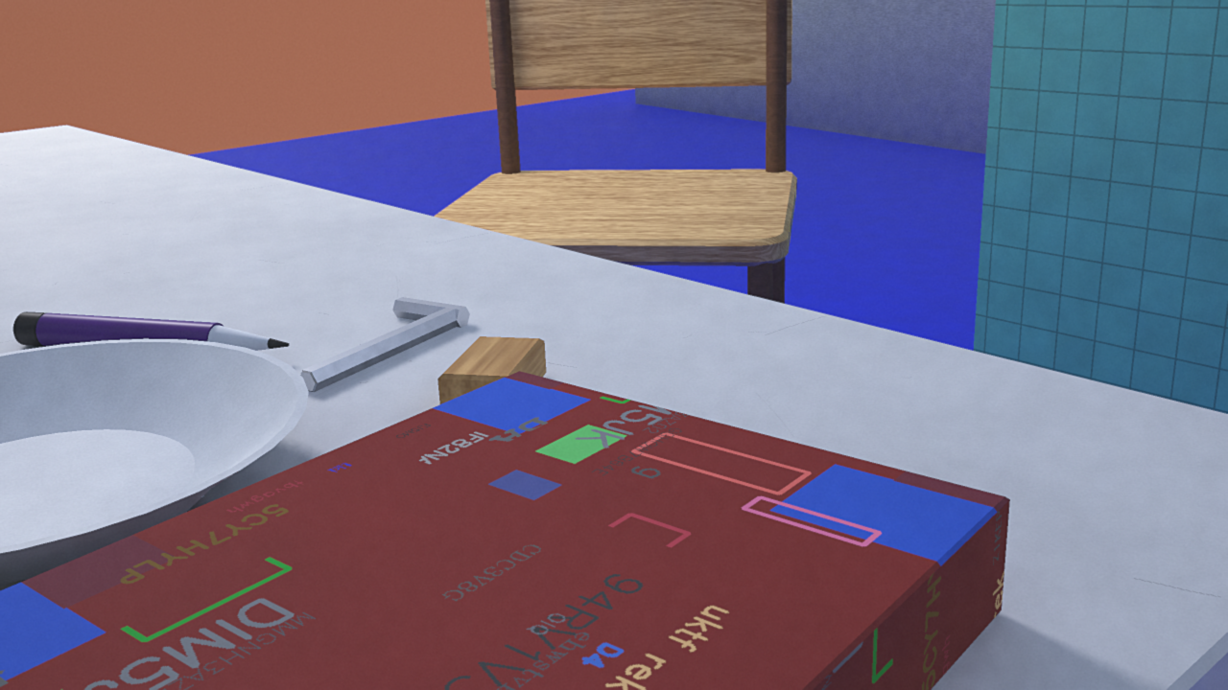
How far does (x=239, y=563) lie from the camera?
0.23m

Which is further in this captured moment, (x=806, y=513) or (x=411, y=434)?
(x=411, y=434)

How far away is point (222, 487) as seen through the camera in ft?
1.09

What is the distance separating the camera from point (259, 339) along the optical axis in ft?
1.41

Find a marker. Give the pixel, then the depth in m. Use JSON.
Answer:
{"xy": [127, 328], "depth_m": 0.442}

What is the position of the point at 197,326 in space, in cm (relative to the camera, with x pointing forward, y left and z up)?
(43.5, 15.3, 0.7)

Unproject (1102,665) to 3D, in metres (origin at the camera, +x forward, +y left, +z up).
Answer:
(0.237, -0.098, -0.064)

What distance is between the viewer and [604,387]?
1.296ft

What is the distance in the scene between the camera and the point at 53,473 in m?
0.34

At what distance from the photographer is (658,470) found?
0.27 m

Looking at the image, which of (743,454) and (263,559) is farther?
(743,454)

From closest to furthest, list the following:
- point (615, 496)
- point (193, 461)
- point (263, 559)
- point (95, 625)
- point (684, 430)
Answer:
point (95, 625) → point (263, 559) → point (615, 496) → point (684, 430) → point (193, 461)

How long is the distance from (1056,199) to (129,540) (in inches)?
52.02

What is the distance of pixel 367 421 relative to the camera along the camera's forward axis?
0.38 metres

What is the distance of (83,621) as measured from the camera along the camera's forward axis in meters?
0.21

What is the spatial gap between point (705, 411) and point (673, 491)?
0.387 feet

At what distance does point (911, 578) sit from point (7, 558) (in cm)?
19.4

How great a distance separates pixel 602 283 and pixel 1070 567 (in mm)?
278
